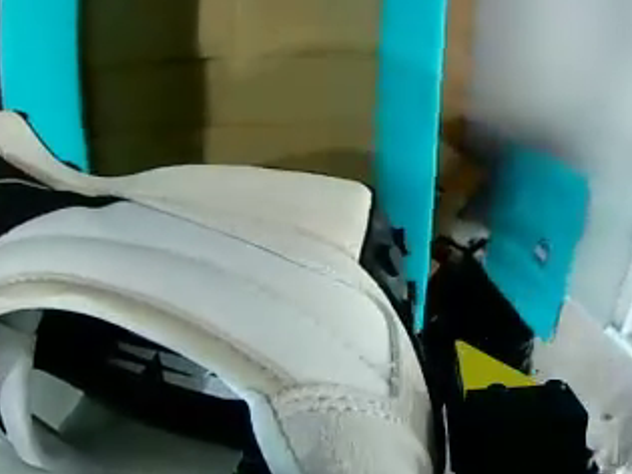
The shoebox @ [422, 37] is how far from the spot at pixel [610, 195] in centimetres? 57
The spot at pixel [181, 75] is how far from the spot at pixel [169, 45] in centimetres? 3
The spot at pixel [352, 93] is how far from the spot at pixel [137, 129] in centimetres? 21
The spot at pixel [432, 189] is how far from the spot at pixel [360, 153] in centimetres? 14
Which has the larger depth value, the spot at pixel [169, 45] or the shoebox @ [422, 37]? spot at pixel [169, 45]
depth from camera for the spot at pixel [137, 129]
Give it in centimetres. 37
